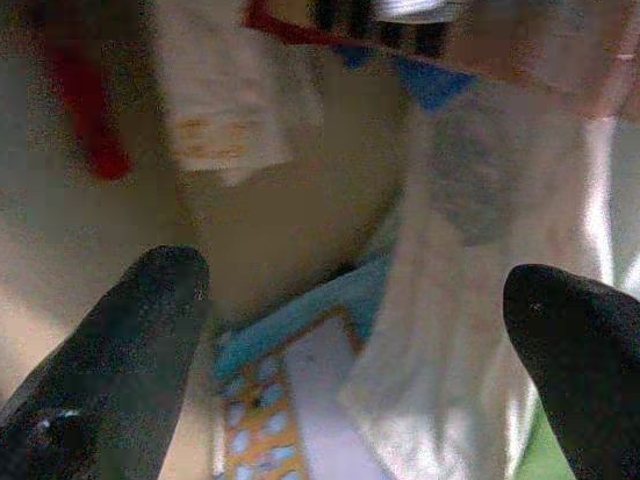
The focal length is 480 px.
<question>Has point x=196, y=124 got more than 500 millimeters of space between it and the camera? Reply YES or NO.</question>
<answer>NO</answer>
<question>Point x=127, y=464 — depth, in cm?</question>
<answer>6.5</answer>
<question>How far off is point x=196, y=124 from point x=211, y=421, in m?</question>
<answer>0.395</answer>
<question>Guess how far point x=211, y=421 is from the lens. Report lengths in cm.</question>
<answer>58.8</answer>
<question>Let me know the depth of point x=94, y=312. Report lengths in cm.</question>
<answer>7.3</answer>
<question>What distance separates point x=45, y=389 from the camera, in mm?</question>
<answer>59</answer>
